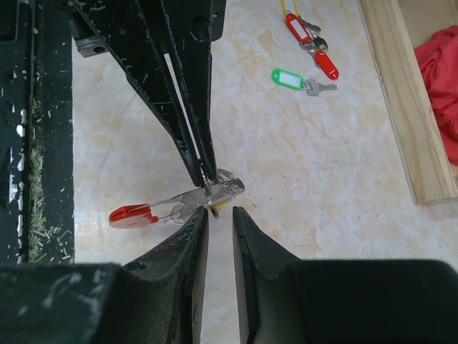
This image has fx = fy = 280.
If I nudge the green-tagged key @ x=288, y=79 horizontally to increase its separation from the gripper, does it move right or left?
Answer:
right
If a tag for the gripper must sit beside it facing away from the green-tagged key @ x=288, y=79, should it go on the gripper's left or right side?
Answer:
left
